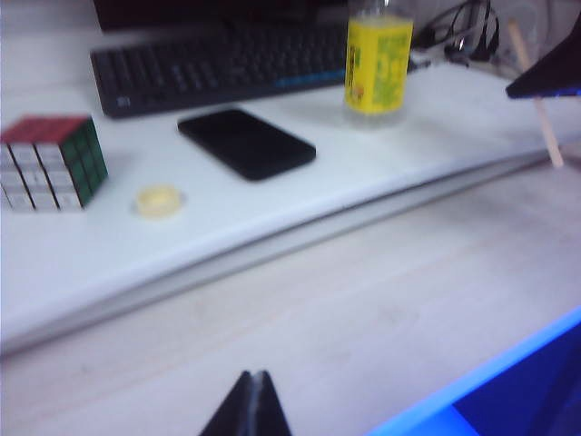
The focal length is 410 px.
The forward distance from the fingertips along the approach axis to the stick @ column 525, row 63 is 31cm.
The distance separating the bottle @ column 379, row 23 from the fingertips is 38cm.
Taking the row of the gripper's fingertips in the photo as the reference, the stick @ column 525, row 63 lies above it.
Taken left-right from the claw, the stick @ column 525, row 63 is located 20cm to the right.
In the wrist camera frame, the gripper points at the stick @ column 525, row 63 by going up.
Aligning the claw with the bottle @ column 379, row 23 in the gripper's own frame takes 8cm to the right and 5cm up.
